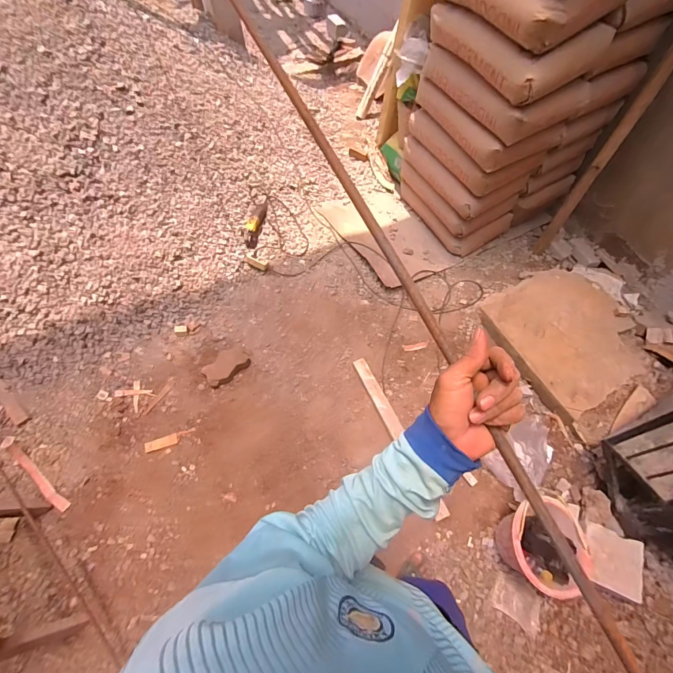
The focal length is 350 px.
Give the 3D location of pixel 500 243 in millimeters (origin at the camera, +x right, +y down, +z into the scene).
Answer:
(1006, -568, 2138)

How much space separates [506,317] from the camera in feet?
5.43

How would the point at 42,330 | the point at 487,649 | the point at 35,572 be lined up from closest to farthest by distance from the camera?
the point at 487,649 < the point at 35,572 < the point at 42,330

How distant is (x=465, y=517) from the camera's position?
1.32 meters

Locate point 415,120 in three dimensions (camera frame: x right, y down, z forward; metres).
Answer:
(0.423, -1.150, 1.893)

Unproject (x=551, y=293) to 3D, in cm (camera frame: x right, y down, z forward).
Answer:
(107.8, -21.5, 173.4)

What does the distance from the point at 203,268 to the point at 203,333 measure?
0.39m

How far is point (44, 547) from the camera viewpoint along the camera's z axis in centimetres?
129.6

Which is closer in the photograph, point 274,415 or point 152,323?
point 274,415

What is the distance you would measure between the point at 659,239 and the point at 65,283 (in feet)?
9.84

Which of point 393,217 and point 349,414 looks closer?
point 349,414

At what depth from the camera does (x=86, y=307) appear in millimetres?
1844

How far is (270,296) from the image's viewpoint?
1999 mm

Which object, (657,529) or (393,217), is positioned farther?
(393,217)

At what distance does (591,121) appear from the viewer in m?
1.61

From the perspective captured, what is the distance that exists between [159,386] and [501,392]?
1.74 meters

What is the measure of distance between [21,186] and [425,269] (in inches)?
85.04

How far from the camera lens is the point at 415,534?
1290 millimetres

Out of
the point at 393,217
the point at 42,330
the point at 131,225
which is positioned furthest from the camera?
the point at 393,217

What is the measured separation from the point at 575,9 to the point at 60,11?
7.586 feet

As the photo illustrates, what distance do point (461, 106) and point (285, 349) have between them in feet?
4.50

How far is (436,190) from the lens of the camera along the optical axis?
1.97m

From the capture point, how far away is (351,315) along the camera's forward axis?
1890 mm
